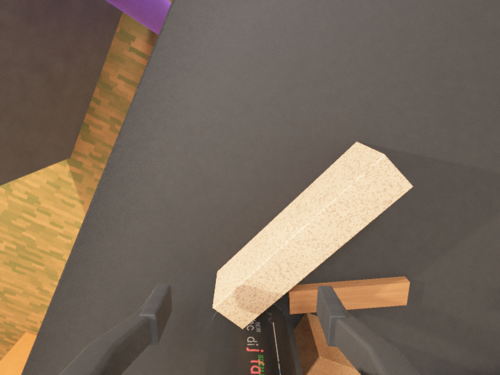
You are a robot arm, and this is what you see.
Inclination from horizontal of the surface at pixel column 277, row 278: 0°
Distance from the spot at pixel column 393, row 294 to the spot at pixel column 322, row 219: 13.4 cm
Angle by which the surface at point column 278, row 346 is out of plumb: 0°
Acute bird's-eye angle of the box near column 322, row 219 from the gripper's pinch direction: 47°
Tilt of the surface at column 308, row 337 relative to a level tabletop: 90°
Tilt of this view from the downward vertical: 20°
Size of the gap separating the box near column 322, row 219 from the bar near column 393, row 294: 2.8 cm
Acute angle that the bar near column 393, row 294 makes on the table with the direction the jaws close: 5°
